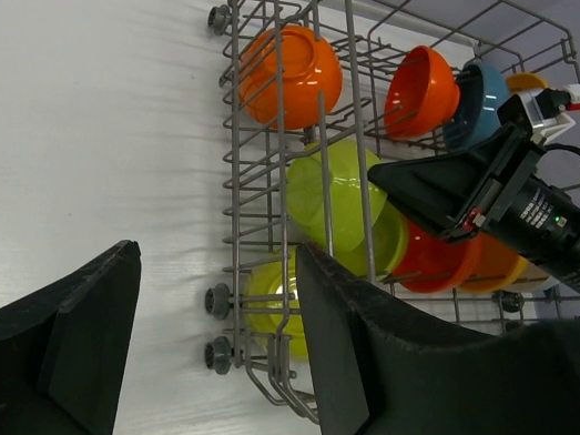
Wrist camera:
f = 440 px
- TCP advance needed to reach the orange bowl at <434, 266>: 15.8 centimetres.
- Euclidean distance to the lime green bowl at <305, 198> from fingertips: 25.0 centimetres.
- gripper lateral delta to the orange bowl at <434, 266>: 22.2 centimetres right.
